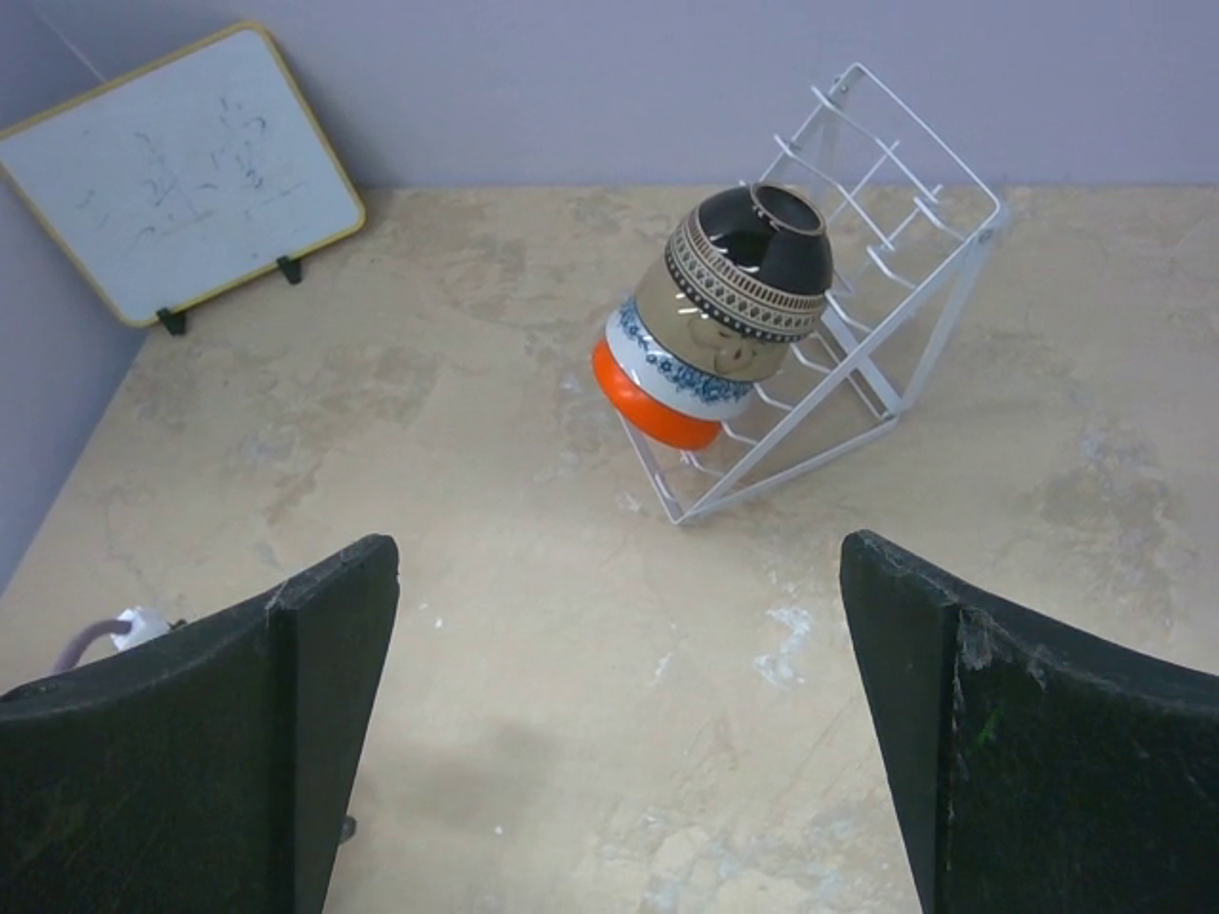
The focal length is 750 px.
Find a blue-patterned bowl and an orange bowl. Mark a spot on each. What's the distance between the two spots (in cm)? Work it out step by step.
Blue-patterned bowl: at (692, 391), depth ~ 49.0 cm
Orange bowl: at (661, 423), depth ~ 50.9 cm
Gap across the image ~ 2.7 cm
Depth gap = 50.9 - 49.0 = 1.9 cm
Total distance = sqrt(gap across the image**2 + depth gap**2) = sqrt(2.7**2 + 1.9**2) = 3.3 cm
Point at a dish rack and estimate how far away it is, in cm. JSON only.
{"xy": [911, 248], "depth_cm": 65.3}
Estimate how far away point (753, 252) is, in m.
0.44
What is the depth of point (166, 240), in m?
0.79
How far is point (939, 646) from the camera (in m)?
0.10
